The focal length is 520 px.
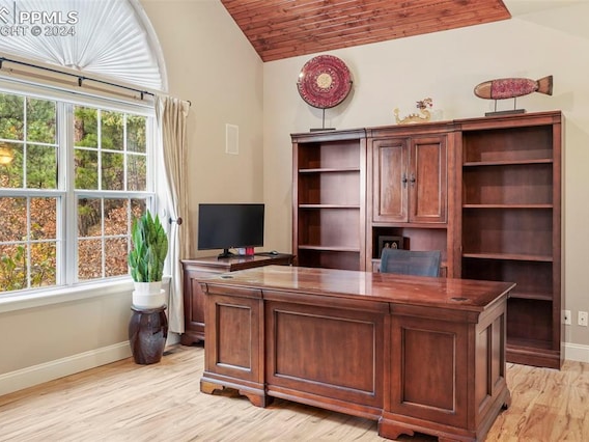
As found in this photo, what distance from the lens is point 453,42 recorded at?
4848 millimetres

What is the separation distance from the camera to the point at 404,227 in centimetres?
500

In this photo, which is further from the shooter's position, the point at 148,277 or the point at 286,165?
the point at 286,165

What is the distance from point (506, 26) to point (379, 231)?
2147mm

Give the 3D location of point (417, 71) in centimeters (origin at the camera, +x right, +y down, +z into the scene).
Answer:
(118, -145, 504)

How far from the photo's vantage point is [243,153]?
5.65 metres

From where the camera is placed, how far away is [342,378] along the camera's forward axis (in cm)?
297

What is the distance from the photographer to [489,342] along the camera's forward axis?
2.84 metres

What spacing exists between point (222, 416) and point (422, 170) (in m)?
2.74

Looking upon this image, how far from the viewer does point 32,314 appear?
11.9ft

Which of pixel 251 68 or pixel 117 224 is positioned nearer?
pixel 117 224

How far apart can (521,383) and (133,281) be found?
10.3 feet

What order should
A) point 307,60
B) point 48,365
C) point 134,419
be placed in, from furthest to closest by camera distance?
point 307,60, point 48,365, point 134,419

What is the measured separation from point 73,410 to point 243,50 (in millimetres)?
3981

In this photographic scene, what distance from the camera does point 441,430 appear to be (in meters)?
2.66

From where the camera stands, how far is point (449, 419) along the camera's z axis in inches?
104

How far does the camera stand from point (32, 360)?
11.9ft

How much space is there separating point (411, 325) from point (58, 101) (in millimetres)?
3001

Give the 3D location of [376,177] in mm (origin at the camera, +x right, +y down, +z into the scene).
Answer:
(770, -403, 4875)

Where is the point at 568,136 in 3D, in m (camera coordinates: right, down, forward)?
(2.28, -0.70, 4.38)

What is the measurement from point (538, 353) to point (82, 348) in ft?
11.8

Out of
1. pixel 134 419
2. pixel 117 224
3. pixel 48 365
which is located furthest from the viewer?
pixel 117 224

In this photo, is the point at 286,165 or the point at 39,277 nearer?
the point at 39,277
